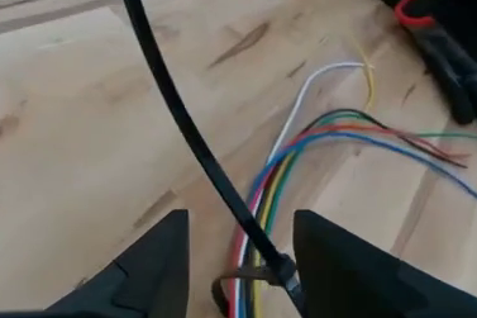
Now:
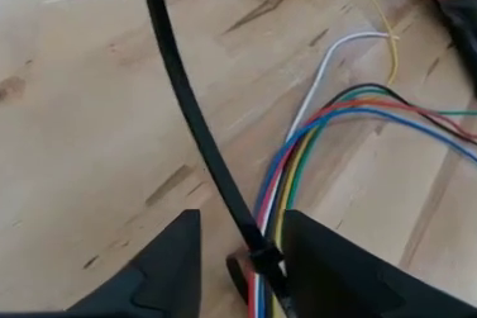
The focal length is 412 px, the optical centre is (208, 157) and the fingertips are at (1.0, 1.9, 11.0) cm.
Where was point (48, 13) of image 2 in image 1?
[42, 57]
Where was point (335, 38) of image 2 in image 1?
[313, 69]
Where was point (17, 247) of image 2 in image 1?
[13, 268]
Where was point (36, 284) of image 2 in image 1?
[31, 301]
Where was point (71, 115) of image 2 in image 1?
[63, 148]
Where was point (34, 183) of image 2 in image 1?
[29, 210]
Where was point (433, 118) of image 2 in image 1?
[410, 140]
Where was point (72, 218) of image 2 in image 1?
[65, 241]
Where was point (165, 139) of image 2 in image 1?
[153, 166]
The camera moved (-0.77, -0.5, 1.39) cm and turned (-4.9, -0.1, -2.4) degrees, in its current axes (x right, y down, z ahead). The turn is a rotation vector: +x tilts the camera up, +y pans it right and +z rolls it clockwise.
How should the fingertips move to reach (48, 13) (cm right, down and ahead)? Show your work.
Match in image 1: (42, 57)
Lens distortion: small
Without the rotation = (42, 57) rotated by (4.9, 0.1, 2.4) degrees = (44, 12)
Shift in x = 44 - 48 = -4 px, too small to triangulate
Estimated depth ≈ 18.7 cm
Right of the camera = (x - centre x) × depth / focal length = (48 - 208) × 18.7 / 412 = -7.3 cm
Down from the camera = (y - centre y) × depth / focal length = (13 - 157) × 18.7 / 412 = -6.5 cm
Offset = (right, down, depth) - fingertips = (-7.3, -6.5, 18.7) - (1.0, 1.9, 11.0) = (-8.3, -8.4, 7.7) cm
Would closing now pinch that exact spot? no
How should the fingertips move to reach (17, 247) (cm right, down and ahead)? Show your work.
Match in image 1: (13, 268)
Lens distortion: small
Without the rotation = (13, 268) rotated by (4.9, 0.1, 2.4) degrees = (14, 223)
Shift in y = 223 - 247 = -24 px
Pixels from centre = 223 - 157 = 66 px
Depth = (focal length × move down - pixels from centre × move ahead) / shift = (412 × (-0.5) - 66 × 1.39) / (-24) = (-206 - 91.74) / (-24) = -297.74 / (-24) = 12.4 cm
Right of the camera = (x - centre x) × depth / focal length = (17 - 208) × 12.4 / 412 = -5.7 cm
Down from the camera = (y - centre y) × depth / focal length = (247 - 157) × 12.4 / 412 = 2.7 cm
Offset = (right, down, depth) - fingertips = (-5.7, 2.7, 12.4) - (1.0, 1.9, 11.0) = (-6.7, 0.8, 1.4) cm
Would closing now pinch that exact spot? no
